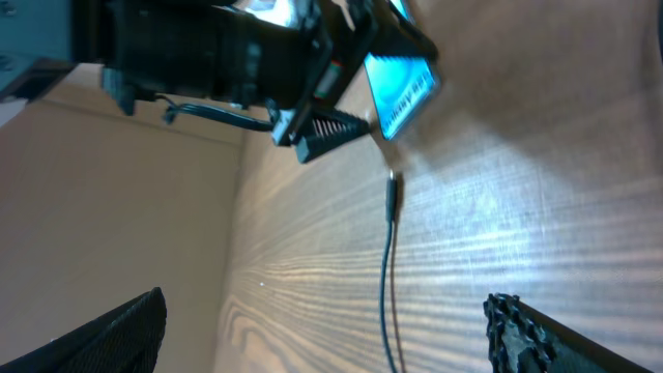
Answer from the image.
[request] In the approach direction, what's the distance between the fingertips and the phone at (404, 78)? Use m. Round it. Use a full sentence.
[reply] Along where the gripper points, the separation between its tips and the phone at (404, 78) is 0.22 meters.
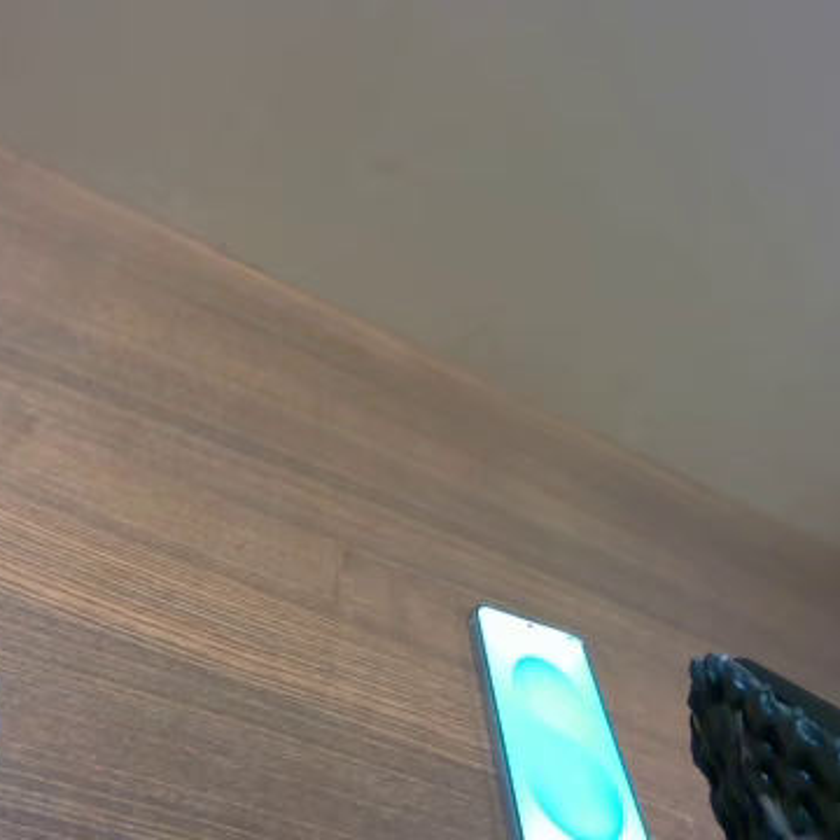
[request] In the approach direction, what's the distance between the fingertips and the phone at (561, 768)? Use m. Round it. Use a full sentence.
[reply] Along where the gripper points, the separation between its tips and the phone at (561, 768) is 0.16 meters.
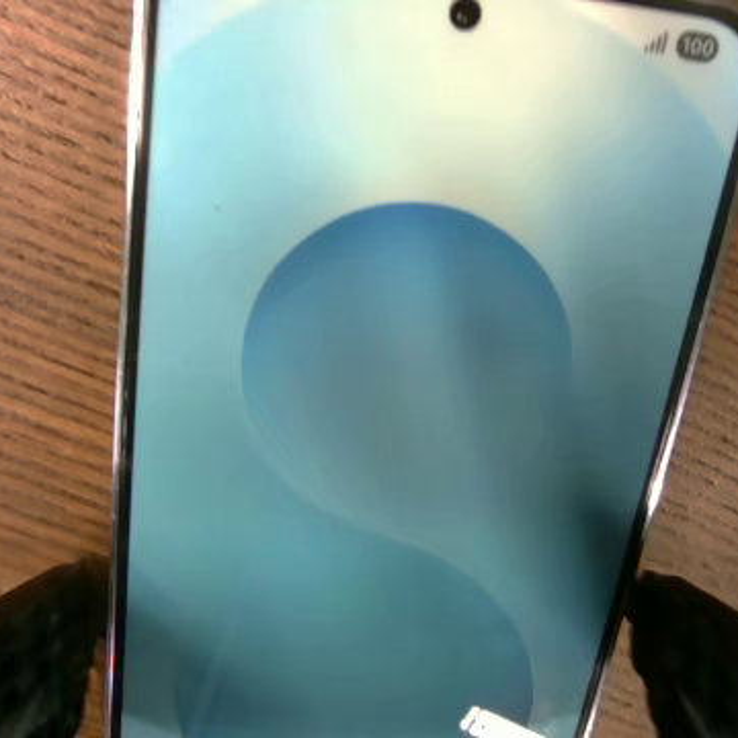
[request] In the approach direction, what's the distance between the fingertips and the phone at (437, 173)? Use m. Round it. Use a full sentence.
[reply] Along where the gripper points, the separation between its tips and the phone at (437, 173) is 0.01 meters.
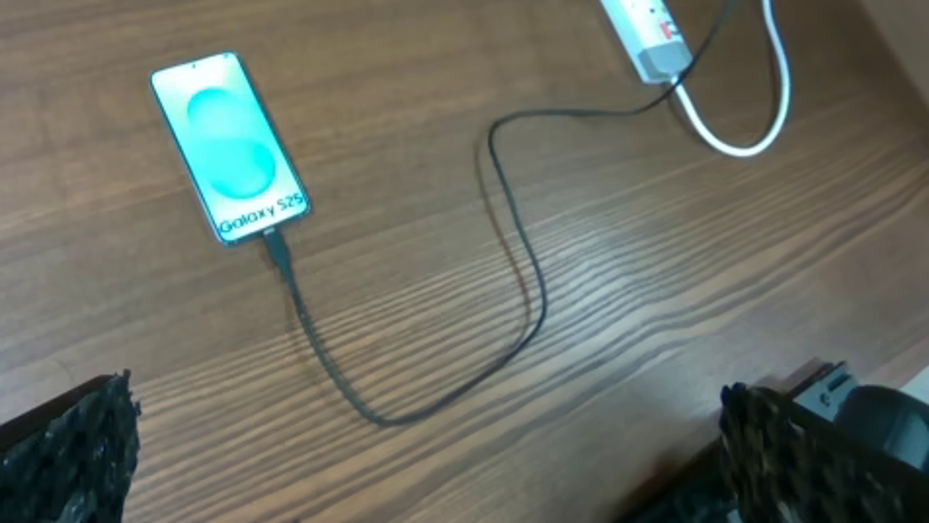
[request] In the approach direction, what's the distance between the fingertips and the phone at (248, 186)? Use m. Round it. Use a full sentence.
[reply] Along where the gripper points, the separation between its tips and the phone at (248, 186) is 0.35 meters.
